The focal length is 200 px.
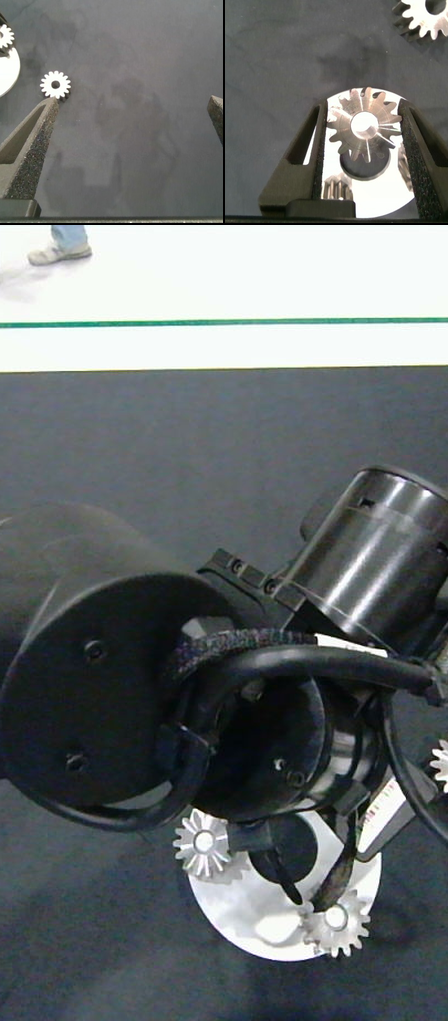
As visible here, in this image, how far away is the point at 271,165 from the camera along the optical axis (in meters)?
0.21

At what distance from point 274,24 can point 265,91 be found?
0.06m

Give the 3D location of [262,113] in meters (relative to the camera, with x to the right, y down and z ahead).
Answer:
(-0.070, 0.002, 0.195)

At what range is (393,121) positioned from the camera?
11.3cm

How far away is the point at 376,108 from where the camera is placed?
0.368 feet

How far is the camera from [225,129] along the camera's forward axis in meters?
0.20

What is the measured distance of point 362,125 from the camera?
0.376ft

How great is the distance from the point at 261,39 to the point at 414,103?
0.15m

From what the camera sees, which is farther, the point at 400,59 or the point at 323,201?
the point at 400,59

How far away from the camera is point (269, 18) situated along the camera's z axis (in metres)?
0.18

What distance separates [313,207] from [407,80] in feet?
0.52

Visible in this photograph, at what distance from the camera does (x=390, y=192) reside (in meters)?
0.21

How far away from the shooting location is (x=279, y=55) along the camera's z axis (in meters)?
0.18

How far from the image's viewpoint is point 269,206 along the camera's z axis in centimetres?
6.5

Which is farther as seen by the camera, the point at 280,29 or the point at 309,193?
the point at 280,29

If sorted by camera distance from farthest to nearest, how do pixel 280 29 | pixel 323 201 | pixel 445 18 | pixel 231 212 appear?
pixel 231 212 > pixel 280 29 > pixel 445 18 > pixel 323 201

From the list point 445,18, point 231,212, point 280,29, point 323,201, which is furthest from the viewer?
point 231,212

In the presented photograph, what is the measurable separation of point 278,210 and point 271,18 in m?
0.16

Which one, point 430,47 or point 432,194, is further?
point 430,47

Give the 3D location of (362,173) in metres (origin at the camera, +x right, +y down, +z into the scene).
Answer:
(0.028, 0.065, 0.208)

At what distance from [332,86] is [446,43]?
113mm

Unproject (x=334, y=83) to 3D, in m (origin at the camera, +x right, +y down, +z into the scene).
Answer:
(-0.001, -0.026, 0.188)
